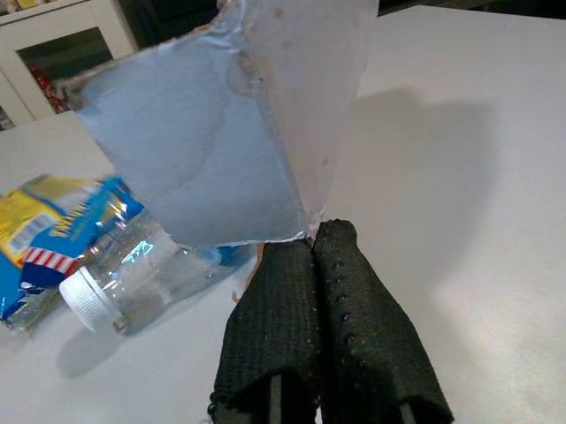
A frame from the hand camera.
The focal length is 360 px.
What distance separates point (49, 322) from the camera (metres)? 0.193 metres
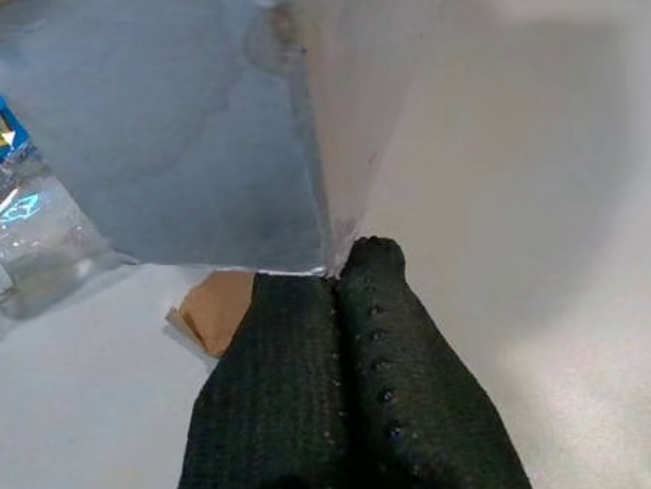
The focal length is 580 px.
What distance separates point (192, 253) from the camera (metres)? 0.075 metres
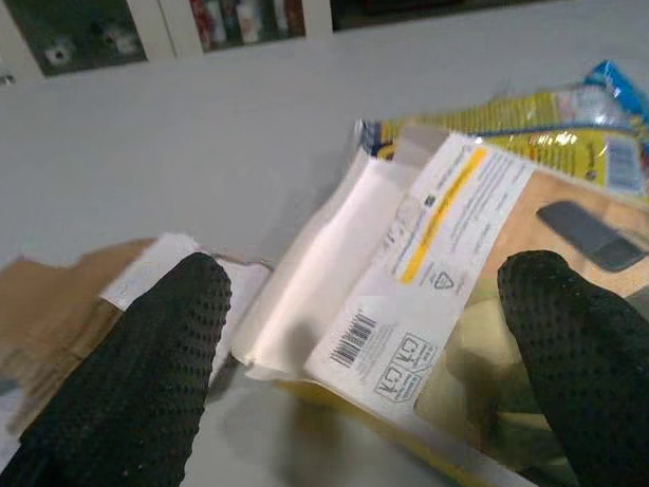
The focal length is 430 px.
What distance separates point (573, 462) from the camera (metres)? 0.072 metres
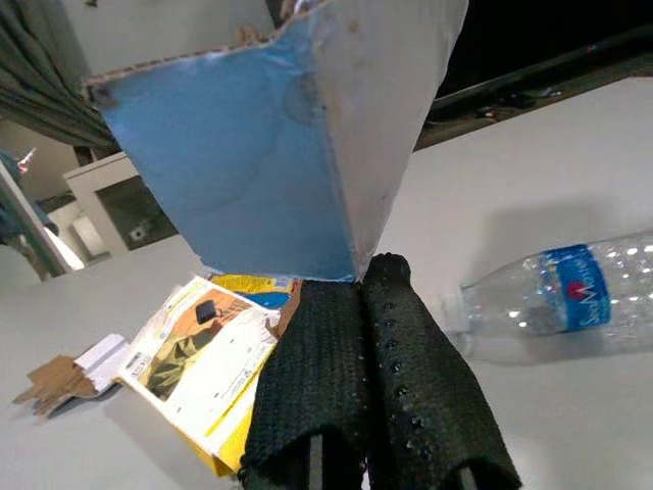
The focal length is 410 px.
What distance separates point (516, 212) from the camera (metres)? 0.411 metres
